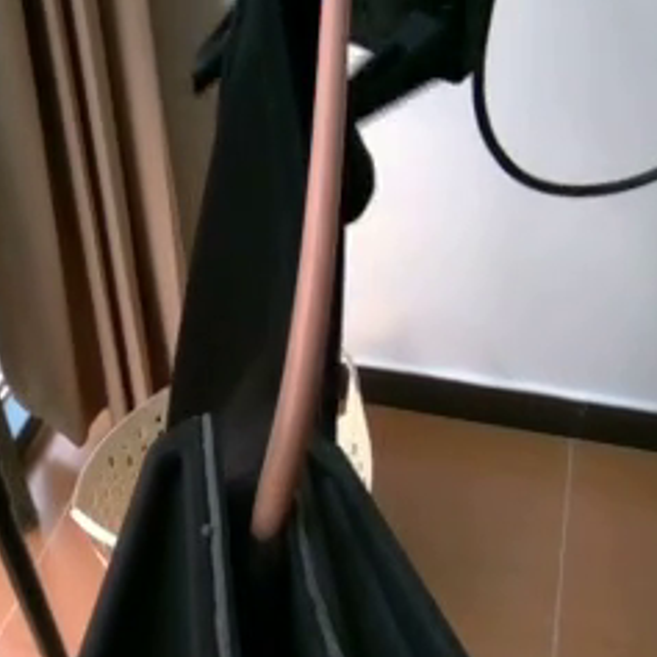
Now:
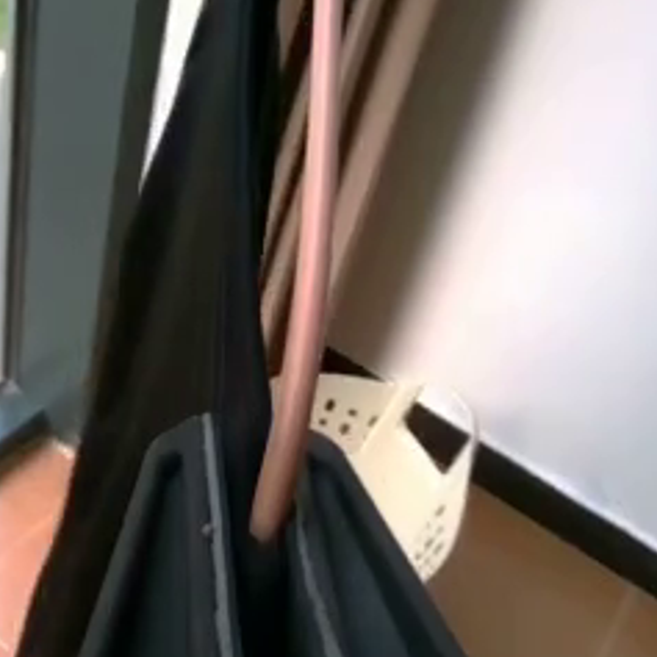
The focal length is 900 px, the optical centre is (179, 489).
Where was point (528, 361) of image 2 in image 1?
[384, 281]
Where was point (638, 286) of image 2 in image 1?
[446, 176]
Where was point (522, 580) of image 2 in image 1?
[469, 477]
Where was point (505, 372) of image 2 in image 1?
[370, 299]
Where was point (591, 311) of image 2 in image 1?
[417, 215]
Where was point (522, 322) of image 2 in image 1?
[363, 250]
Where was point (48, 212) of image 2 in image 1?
out of view
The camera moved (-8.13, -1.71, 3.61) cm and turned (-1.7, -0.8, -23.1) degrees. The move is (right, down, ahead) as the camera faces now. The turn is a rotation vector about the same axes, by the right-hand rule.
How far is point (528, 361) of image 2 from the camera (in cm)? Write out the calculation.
Match in image 1: (384, 281)
Lens distortion: small
With the camera's turn undone = (384, 281) rotated by (1.7, 0.8, 23.1) degrees = (469, 353)
Disparity in x = 469 - 528 = -59 px
Pixels from centre = 469 - 179 = 290 px
Depth = (focal length * move right - pixels from centre * move ahead) / disparity = (900 * (-8.13) - 290 * 3.61) / (-59) = (-7317 - 1046.9) / (-59) = -8363.9 / (-59) = 141.8 cm
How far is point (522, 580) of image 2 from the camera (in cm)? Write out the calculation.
Match in image 1: (469, 477)
Lens distortion: small
With the camera's turn undone = (469, 477) rotated by (1.7, 0.8, 23.1) degrees = (469, 569)
Disparity in x = 469 - 522 = -53 px
Pixels from centre = 469 - 179 = 290 px
Depth = (focal length * move right - pixels from centre * move ahead) / disparity = (900 * (-8.13) - 290 * 3.61) / (-53) = (-7317 - 1046.9) / (-53) = -8363.9 / (-53) = 157.8 cm
